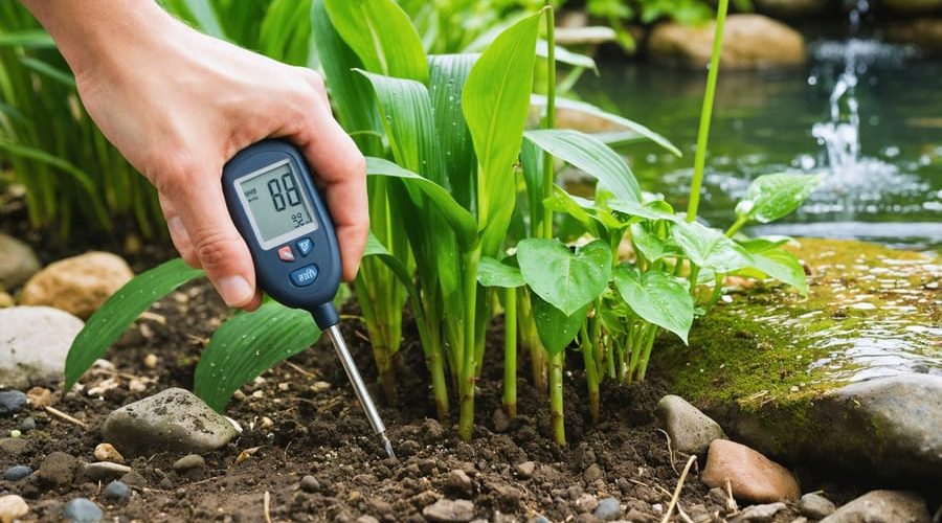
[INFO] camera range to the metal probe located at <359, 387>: 58.5 cm
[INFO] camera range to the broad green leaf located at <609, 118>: 69.5 cm
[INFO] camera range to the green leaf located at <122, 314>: 61.8 cm
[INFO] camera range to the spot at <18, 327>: 73.7 cm
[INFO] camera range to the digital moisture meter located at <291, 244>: 54.8 cm
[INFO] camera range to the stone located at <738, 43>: 188.5 cm
